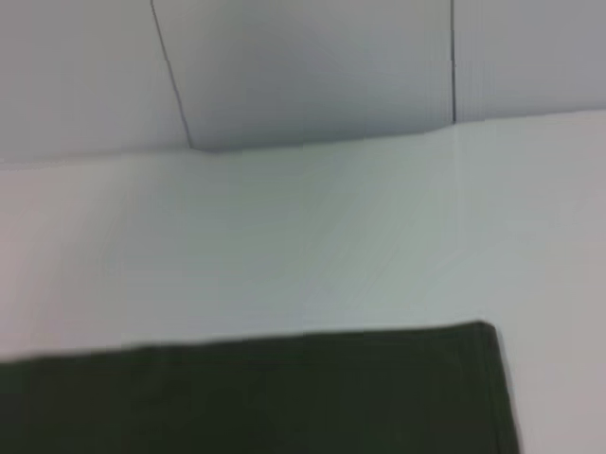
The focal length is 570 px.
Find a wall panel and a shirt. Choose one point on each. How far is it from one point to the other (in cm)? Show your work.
Wall panel: at (312, 67), depth ≈ 80.0 cm
Shirt: at (257, 396), depth ≈ 44.1 cm
Offset across the image ≈ 35.6 cm
Depth offset = 80.0 − 44.1 = 35.9 cm
Distance = √(offset across the image² + depth offset²) = √(35.6² + 35.9²) = 50.6 cm
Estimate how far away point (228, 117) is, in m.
0.865
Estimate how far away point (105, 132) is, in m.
0.916
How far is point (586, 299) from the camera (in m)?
0.464
